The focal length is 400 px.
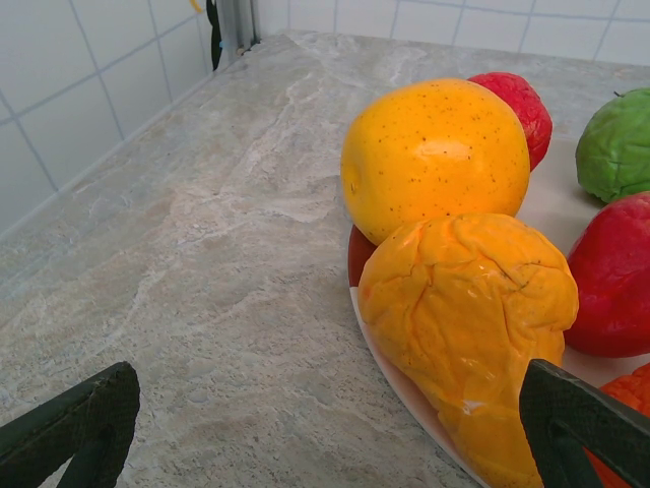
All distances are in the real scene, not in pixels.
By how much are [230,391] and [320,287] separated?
6.3 cm

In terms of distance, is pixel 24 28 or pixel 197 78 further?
pixel 197 78

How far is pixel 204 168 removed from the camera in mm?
262

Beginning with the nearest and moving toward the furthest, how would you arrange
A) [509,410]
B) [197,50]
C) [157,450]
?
[509,410] → [157,450] → [197,50]

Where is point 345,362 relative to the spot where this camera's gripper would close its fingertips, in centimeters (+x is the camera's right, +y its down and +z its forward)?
(0.8, 1.4, 6.6)

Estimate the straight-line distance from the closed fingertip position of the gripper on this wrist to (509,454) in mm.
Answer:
53

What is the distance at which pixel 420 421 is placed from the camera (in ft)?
0.439

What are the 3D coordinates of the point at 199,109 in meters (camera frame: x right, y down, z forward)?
(-0.102, -0.112, 0.326)

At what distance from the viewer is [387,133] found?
0.494ft

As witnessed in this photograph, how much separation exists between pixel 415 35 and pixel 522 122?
0.323 metres

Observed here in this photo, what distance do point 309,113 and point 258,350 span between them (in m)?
0.218

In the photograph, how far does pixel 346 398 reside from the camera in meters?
0.150

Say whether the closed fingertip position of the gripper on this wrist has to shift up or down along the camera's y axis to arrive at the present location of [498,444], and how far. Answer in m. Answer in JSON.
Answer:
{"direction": "down", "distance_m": 0.020}

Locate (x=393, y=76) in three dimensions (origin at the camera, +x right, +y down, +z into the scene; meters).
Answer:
(0.067, -0.162, 0.380)

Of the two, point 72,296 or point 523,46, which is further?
point 523,46

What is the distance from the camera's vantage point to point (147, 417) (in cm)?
14.5

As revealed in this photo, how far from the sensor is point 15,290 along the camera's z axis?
0.613 feet

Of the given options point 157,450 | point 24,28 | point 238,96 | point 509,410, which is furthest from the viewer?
point 238,96

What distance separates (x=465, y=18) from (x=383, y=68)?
138 millimetres

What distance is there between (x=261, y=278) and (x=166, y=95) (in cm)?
30.6

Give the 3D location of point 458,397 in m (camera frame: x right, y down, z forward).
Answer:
(0.038, 0.042, 0.110)

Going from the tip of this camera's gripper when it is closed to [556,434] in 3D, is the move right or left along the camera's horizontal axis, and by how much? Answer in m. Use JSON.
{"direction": "right", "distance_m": 0.047}

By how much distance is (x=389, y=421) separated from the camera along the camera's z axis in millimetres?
144

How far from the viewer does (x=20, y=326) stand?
17.2cm

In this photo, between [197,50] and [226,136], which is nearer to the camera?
[226,136]

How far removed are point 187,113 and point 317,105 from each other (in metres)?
0.106

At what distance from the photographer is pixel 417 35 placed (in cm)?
46.7
